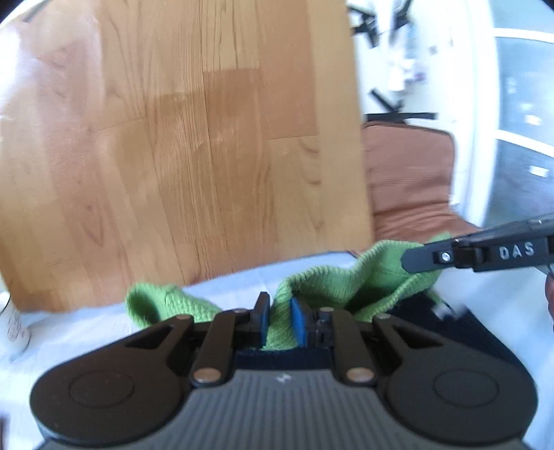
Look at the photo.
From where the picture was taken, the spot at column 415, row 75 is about 487 mm away.
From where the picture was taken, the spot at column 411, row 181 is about 562 mm away.
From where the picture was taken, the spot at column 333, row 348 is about 70 mm away.
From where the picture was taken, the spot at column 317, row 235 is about 496 mm away.
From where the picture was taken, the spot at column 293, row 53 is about 389 mm away.
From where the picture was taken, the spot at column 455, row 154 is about 586 mm away.
